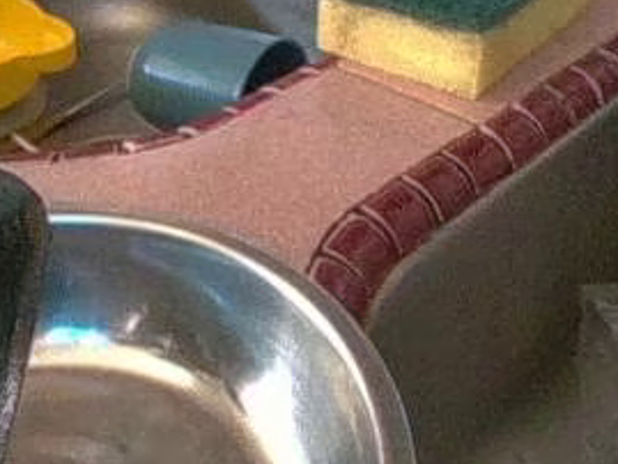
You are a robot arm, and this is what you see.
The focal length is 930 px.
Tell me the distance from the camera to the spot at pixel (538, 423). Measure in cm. 36.6
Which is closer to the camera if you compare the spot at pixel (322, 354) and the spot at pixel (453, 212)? spot at pixel (322, 354)
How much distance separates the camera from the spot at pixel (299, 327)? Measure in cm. 18.6
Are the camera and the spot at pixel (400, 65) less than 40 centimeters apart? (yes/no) Yes.
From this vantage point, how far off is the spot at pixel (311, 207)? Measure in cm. 25.9
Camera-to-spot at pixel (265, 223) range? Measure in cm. 25.3
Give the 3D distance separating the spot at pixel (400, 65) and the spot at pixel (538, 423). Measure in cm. 15.1
